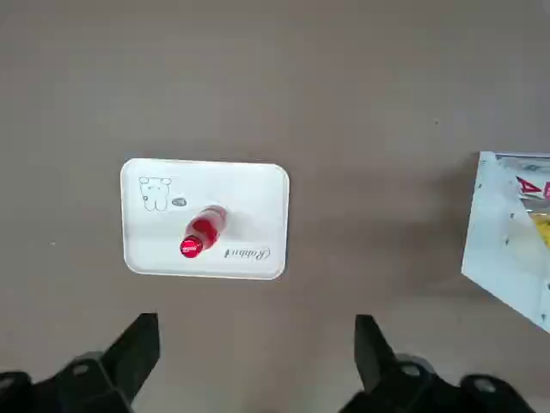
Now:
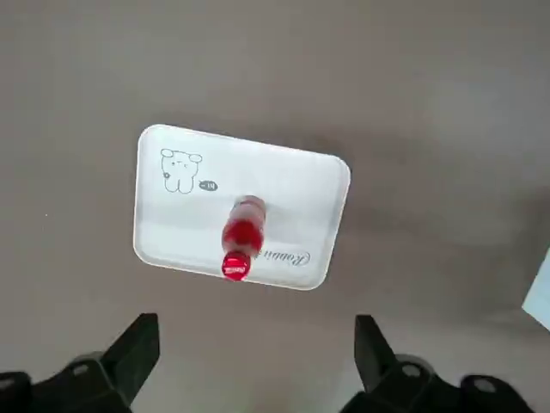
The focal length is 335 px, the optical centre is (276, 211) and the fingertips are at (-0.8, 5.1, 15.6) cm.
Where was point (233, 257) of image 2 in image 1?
[189, 239]
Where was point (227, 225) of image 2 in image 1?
[189, 224]
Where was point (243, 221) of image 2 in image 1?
[201, 220]
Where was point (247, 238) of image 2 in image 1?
[202, 229]
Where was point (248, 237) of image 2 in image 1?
[204, 228]
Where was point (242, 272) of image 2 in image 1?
[195, 249]
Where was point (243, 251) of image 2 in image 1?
[198, 237]
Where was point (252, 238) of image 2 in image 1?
[207, 230]
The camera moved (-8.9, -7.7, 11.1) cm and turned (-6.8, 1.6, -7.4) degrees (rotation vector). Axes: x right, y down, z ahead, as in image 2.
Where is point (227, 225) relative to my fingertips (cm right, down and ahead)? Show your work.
Match in image 1: (189, 224)
Lens distortion: small
Corrected for the turn = (189, 224) rotated by (6.8, -1.6, 7.4) degrees = (180, 172)
Disparity in y = 172 - 225 = -53 px
Pixels from centre = 172 - 211 = -39 px
Depth = (focal length * move down - pixels from centre * move ahead) / disparity = (335 * (-7.7) - (-39) * 11.1) / (-53) = (-2579.5 - (-432.9)) / (-53) = -2146.6 / (-53) = 40.5 cm
Right of the camera = (x - centre x) * depth / focal length = (227 - 276) * 40.5 / 335 = -5.9 cm
Down from the camera = (y - centre y) * depth / focal length = (225 - 211) * 40.5 / 335 = 1.7 cm
Offset = (right, down, depth) - fingertips = (-5.9, 1.7, 40.5) - (-0.8, 5.1, 15.6) = (-5.1, -3.4, 24.9) cm
Would closing now pinch that exact spot? no
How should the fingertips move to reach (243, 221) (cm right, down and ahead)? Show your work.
Match in image 1: (201, 220)
Lens distortion: small
Corrected for the turn = (201, 220) rotated by (6.8, -1.6, 7.4) degrees = (193, 170)
Disparity in y = 170 - 221 = -51 px
Pixels from centre = 170 - 211 = -41 px
Depth = (focal length * move down - pixels from centre * move ahead) / disparity = (335 * (-7.7) - (-41) * 11.1) / (-51) = (-2579.5 - (-455.1)) / (-51) = -2124.4 / (-51) = 41.7 cm
Right of the camera = (x - centre x) * depth / focal length = (243 - 276) * 41.7 / 335 = -4.1 cm
Down from the camera = (y - centre y) * depth / focal length = (221 - 211) * 41.7 / 335 = 1.2 cm
Offset = (right, down, depth) - fingertips = (-4.1, 1.2, 41.7) - (-0.8, 5.1, 15.6) = (-3.3, -3.9, 26.1) cm
Would closing now pinch that exact spot? no
